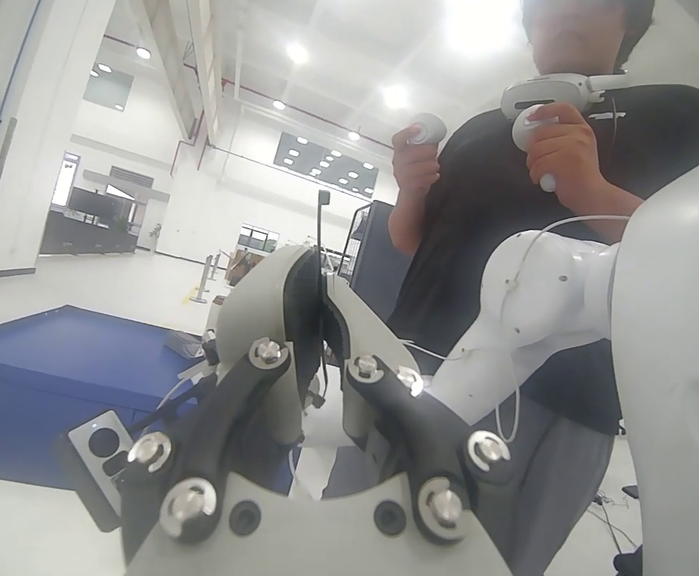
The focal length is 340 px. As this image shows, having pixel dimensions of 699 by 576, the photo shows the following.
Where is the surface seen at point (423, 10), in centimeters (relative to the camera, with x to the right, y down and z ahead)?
(100.1, -373.2, 445.9)

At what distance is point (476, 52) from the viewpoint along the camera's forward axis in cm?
476.8

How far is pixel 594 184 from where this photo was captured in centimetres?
43.3

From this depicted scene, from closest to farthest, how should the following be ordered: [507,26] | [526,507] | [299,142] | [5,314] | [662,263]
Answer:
1. [662,263]
2. [526,507]
3. [5,314]
4. [507,26]
5. [299,142]

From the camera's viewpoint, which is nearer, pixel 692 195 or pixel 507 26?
pixel 692 195

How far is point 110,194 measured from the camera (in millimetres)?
6238

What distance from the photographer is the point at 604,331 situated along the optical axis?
327 mm

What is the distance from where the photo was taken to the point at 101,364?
620 mm

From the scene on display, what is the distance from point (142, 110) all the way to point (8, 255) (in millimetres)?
4379

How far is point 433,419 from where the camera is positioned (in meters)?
0.080

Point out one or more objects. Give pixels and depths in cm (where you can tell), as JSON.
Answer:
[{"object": "black zip tie", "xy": [320, 230]}, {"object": "tall column", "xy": [21, 117], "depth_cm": 292.6}]

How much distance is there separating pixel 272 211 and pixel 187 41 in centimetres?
352.6

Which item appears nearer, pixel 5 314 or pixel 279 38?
pixel 5 314

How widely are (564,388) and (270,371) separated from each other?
1.794 ft

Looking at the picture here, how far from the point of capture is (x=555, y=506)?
1.734 ft

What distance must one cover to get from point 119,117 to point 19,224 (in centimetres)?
395.0

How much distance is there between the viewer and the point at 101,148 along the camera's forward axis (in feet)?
19.993

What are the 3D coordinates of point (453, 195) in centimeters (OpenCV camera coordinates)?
(18.9, -16.8, 63.0)
